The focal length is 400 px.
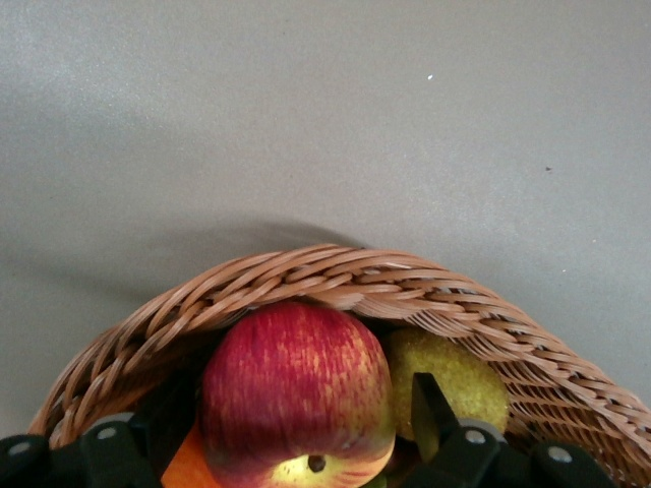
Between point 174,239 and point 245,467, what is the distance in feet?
0.379

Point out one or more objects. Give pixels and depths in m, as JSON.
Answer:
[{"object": "brownish-green fruit", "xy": [458, 370], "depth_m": 0.168}, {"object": "red apple", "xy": [295, 391], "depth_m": 0.121}]

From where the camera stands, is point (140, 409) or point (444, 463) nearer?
point (444, 463)

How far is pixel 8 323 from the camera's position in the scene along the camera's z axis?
193 millimetres

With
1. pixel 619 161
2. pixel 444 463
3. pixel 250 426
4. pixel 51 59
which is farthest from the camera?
pixel 619 161

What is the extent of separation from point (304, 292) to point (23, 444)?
89 mm

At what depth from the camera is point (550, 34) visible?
0.201m

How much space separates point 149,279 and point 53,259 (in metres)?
0.045

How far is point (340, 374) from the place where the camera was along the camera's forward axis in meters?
0.126

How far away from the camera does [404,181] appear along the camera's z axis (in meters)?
0.206

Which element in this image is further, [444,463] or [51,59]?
[51,59]

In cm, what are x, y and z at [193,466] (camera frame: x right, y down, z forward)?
(-4.8, 7.8, 14.0)

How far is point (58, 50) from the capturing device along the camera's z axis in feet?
0.571

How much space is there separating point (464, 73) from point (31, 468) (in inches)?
8.88

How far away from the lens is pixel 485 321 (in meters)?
0.160

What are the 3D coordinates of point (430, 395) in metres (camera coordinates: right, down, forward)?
(0.034, 0.049, 0.131)

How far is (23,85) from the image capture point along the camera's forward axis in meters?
0.175

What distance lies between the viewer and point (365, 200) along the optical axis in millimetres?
205
